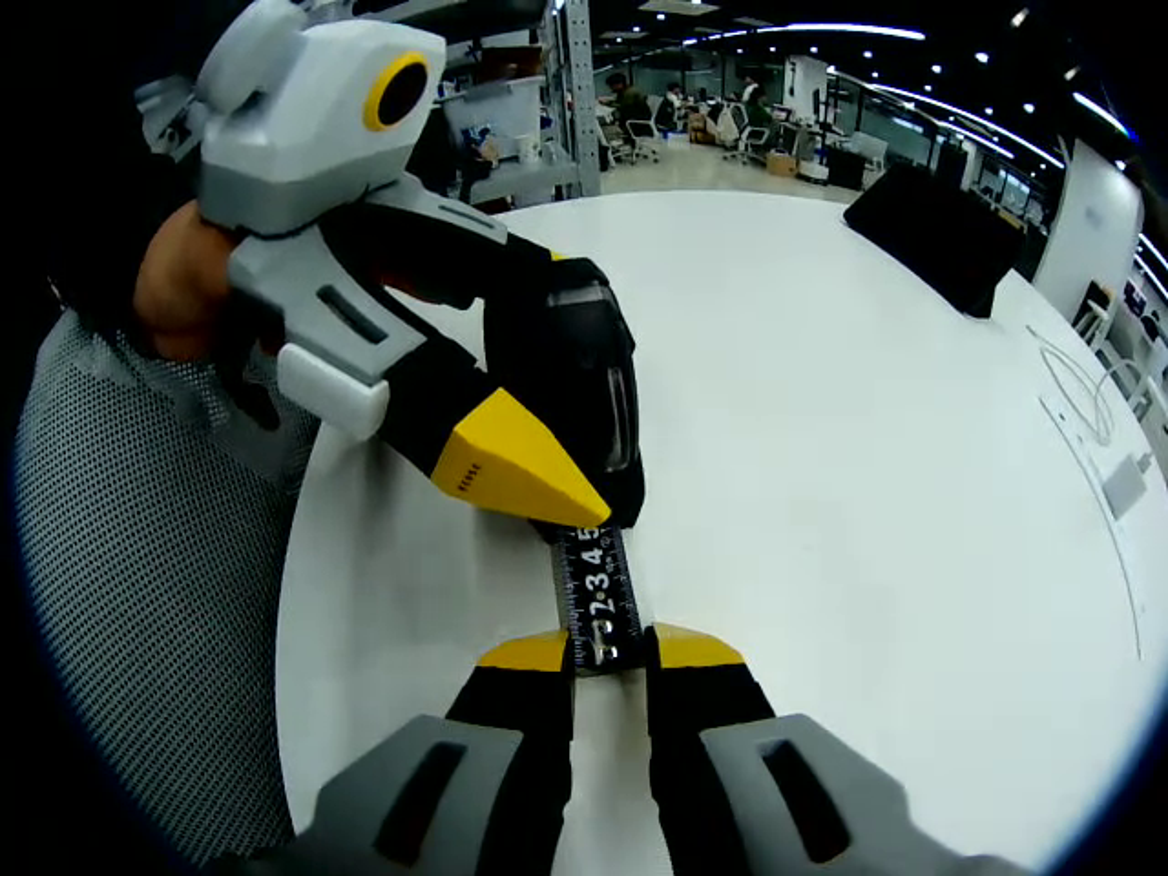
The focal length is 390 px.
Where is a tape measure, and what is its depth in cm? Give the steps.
Location: (590, 564)
Edge pixels: (558, 604), (632, 593)
Span in the image = √((632 − 558)² + (604 − 593)²) = 75 px
Real span ≈ 2.5 cm
Depth = focal length × real span / span in the image = 390 × 2.5 / 75 = 13.0 cm
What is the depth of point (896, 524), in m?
0.137
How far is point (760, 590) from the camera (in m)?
0.130
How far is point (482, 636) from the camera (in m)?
0.127
